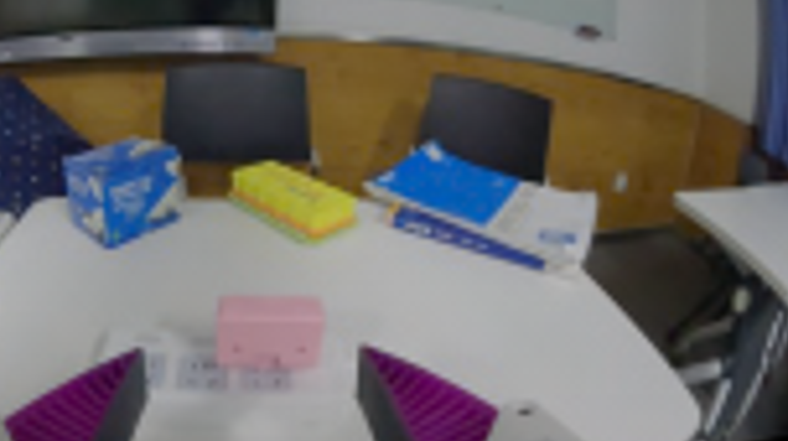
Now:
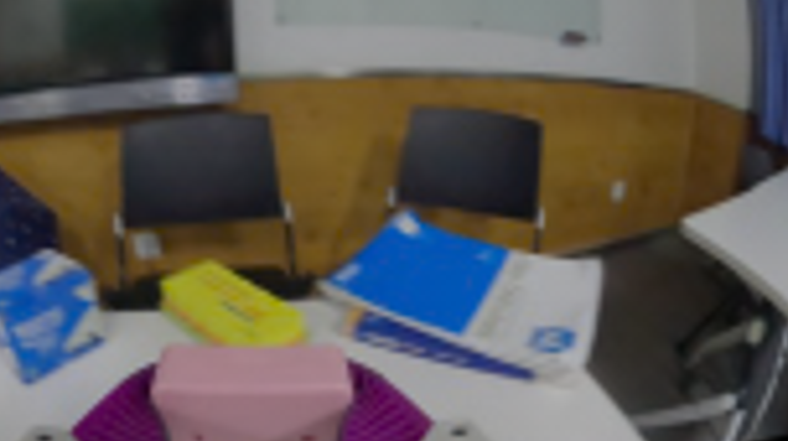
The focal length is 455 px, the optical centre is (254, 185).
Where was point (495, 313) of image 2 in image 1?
[509, 217]
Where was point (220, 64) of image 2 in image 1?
[260, 19]
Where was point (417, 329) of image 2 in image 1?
[445, 220]
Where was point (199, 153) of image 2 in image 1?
[238, 97]
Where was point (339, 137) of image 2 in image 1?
[364, 98]
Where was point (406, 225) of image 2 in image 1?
[433, 152]
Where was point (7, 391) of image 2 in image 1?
[88, 254]
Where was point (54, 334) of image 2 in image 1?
[142, 201]
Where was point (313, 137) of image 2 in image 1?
[340, 96]
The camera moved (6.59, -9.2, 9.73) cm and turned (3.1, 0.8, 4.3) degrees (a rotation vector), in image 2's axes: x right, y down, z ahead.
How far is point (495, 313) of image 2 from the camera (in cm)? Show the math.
Same point in image 1: (509, 217)
Lens distortion: too large to triangulate
Depth: about 42.7 cm
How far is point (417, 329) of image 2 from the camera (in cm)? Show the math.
Same point in image 1: (445, 220)
Lens distortion: too large to triangulate
Depth: about 43.0 cm
